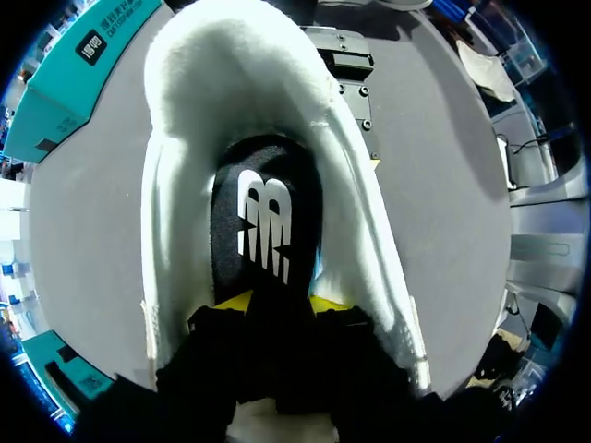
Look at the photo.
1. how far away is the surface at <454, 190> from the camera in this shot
The camera is 143 mm from the surface at <454, 190>.
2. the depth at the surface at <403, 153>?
Maybe 142 mm.
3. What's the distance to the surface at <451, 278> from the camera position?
The surface at <451, 278> sits about 141 mm away.
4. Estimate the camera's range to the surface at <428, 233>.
141 mm.
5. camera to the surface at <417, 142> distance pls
I'd say 143 mm.
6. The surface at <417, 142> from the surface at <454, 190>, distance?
Somewhere around 63 mm.
